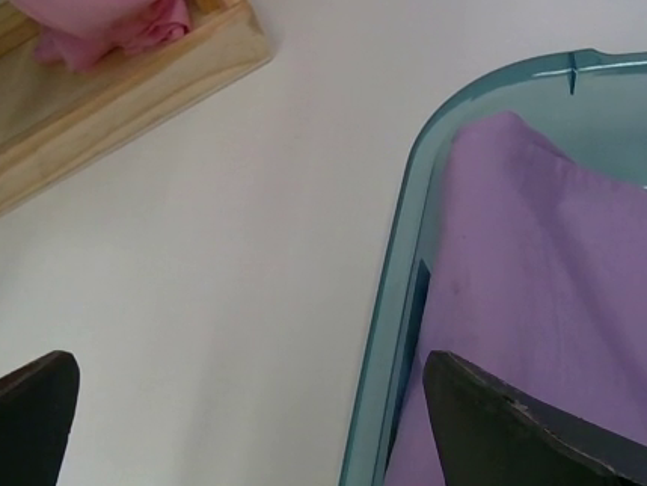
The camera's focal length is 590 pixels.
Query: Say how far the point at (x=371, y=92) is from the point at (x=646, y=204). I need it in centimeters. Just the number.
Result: 23.0
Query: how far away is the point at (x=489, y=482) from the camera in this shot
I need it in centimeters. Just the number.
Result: 11.0
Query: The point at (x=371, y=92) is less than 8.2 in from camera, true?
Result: no
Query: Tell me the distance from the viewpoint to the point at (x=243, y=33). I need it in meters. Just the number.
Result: 0.480
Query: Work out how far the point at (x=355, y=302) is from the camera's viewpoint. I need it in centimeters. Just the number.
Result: 37.3
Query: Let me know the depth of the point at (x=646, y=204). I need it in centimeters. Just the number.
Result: 28.8
